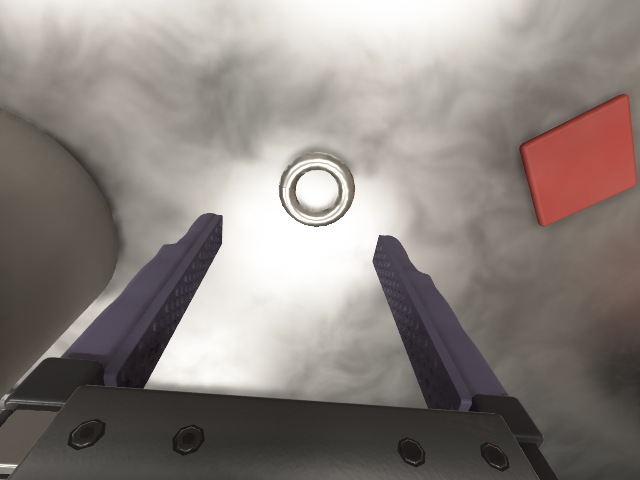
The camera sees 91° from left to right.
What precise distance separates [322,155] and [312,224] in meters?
0.05

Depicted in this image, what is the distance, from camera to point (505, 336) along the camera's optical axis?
0.29 metres

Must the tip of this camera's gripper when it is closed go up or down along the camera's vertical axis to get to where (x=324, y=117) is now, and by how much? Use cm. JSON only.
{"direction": "up", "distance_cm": 8.0}

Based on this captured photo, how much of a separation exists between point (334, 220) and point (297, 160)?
0.162 ft

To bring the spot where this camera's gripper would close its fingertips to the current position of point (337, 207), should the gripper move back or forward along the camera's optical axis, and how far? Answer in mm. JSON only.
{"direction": "forward", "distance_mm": 55}

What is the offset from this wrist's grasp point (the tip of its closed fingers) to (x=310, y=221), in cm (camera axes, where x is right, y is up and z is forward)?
(0.3, 1.3, 5.8)

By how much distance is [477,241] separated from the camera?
0.25 m

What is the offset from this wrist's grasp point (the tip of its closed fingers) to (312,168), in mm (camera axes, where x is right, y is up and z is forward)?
(5, 47, 43)

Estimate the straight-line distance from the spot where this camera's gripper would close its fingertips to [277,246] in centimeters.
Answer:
8.2

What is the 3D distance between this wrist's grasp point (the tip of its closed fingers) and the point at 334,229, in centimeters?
7.7

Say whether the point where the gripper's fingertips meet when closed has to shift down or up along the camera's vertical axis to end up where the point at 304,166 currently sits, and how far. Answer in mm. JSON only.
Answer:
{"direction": "up", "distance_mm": 48}

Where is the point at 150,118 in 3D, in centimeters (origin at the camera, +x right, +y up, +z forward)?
(-10.9, 7.8, 20.4)

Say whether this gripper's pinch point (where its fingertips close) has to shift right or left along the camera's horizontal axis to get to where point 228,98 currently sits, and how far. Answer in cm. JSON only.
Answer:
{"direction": "left", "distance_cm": 4.8}

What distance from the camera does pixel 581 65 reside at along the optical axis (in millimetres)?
199

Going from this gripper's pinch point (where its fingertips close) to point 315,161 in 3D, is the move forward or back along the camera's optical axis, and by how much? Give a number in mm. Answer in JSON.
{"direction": "forward", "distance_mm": 40}

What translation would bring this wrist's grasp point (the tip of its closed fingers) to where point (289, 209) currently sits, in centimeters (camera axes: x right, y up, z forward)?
(-1.1, 2.1, 5.3)

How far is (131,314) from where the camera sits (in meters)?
0.09

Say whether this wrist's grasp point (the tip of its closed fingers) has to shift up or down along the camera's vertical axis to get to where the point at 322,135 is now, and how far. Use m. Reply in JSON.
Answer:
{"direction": "up", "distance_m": 0.070}

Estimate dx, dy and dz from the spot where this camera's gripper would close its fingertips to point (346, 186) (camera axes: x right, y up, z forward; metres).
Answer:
(0.028, 0.036, 0.048)

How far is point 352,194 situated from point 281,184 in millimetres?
49
